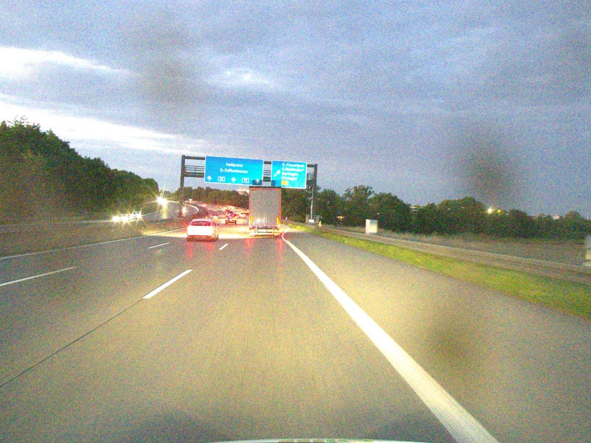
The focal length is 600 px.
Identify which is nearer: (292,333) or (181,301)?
(292,333)

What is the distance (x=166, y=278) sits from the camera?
15.5 meters

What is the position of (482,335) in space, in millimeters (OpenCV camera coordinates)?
(2536, 1468, 8094)

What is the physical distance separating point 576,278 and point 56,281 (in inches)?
449

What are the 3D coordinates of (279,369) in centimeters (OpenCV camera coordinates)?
(-17, 146, 620)

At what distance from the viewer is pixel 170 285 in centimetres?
1392

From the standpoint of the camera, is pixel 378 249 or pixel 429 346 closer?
pixel 429 346

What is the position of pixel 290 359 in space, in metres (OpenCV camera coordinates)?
(-0.05, 1.45, 6.62)

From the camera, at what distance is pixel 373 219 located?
3870cm

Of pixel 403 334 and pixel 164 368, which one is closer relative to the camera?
pixel 164 368

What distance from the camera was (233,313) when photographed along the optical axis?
9847 millimetres

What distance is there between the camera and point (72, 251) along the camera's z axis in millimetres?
25997

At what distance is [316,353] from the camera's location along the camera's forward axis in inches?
273

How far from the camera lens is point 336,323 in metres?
9.02

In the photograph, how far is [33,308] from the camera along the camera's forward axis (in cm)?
998

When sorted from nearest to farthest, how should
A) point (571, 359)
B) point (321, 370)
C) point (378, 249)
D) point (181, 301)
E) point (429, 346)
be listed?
point (321, 370)
point (571, 359)
point (429, 346)
point (181, 301)
point (378, 249)

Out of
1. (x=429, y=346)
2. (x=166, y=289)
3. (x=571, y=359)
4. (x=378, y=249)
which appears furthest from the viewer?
(x=378, y=249)

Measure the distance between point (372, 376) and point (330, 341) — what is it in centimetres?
184

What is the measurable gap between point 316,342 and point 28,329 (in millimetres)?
3949

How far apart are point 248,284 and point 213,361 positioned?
7.90 meters

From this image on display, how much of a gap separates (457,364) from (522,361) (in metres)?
0.82

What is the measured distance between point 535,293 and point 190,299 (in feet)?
22.3

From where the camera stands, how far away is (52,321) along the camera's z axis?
8781mm
